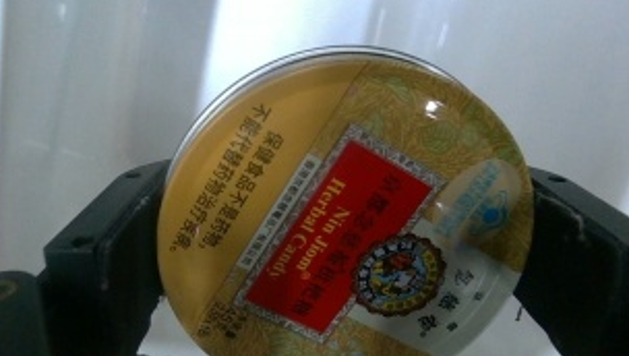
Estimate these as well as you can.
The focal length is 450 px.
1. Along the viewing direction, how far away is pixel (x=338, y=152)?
About 0.074 m from the camera.
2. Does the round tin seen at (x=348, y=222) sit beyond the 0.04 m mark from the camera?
Yep.
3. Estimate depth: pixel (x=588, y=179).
0.285 m.
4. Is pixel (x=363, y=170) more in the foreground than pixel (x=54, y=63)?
Yep.
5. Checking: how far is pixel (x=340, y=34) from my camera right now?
It's about 0.226 m away.
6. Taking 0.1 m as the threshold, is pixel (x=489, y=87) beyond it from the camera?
Yep.
